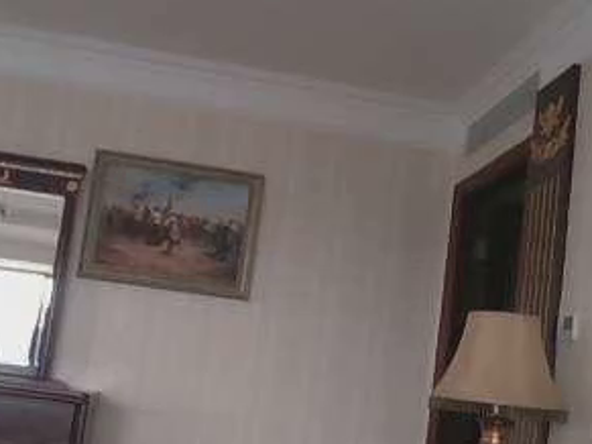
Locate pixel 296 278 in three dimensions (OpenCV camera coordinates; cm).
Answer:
(-0.3, 26.8, 375.4)

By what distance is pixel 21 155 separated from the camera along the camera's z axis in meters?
3.549

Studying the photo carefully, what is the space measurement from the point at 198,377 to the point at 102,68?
1515mm

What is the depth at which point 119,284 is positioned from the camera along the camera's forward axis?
3.608m

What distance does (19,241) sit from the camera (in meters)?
3.528

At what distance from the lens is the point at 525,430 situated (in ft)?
8.634

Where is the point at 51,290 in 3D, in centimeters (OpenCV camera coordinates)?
(-109.0, 30.6, 350.6)

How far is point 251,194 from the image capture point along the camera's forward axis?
3.789 m

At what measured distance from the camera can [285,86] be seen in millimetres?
3927

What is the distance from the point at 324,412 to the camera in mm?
3649

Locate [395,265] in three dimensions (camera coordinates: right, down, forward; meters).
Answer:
(0.475, 0.215, 3.846)

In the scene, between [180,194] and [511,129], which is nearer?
[511,129]

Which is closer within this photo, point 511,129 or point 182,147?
point 511,129

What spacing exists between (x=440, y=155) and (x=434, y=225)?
13.79 inches

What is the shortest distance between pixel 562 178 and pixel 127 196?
1910 millimetres

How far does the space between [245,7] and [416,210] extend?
4.253 feet

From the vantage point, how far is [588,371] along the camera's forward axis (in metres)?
2.420

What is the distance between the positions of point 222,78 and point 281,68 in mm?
298

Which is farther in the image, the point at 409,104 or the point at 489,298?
the point at 409,104

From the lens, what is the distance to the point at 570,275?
266.2cm

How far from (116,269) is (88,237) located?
0.648ft
